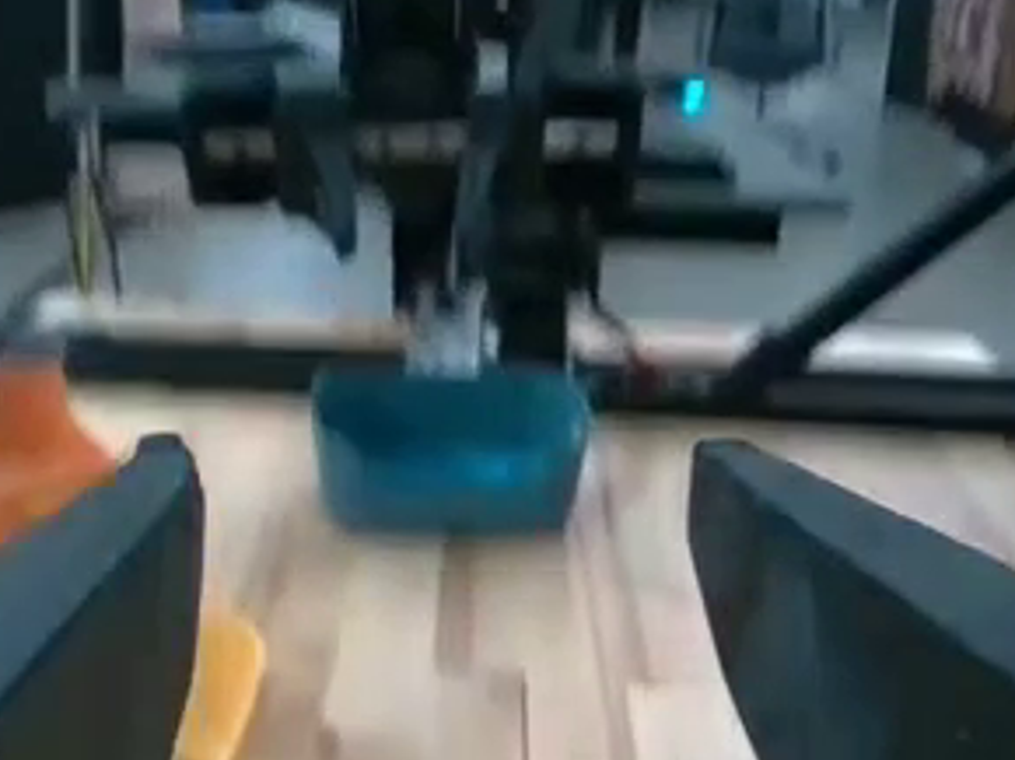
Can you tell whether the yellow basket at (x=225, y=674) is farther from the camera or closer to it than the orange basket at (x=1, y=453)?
closer

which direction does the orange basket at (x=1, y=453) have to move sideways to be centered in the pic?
right

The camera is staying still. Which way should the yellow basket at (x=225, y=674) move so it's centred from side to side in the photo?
right

